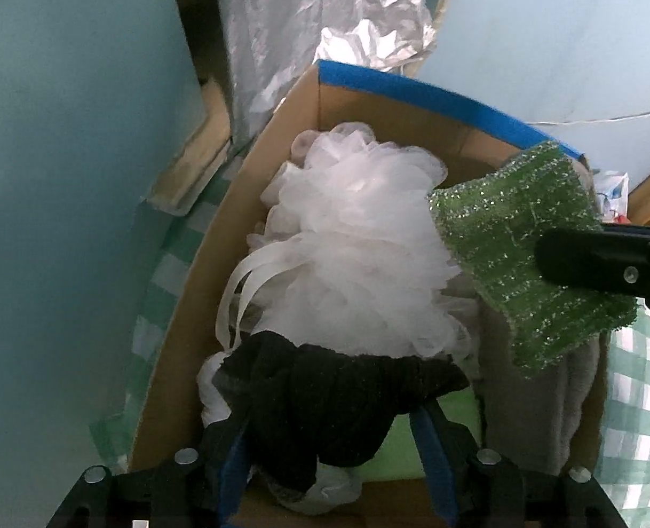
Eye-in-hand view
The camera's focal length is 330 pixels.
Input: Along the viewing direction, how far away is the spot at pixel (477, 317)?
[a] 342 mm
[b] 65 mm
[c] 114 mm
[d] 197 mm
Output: [d]
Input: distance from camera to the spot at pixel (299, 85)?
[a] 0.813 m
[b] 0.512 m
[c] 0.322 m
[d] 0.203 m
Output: [d]
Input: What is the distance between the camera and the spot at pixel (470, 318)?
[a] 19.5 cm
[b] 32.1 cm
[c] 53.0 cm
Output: [a]
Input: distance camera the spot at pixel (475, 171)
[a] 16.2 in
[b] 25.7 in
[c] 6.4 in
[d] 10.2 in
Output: [d]
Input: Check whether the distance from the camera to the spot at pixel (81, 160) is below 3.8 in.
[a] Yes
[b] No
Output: [b]
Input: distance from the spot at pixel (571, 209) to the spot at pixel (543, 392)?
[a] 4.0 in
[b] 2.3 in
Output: [a]
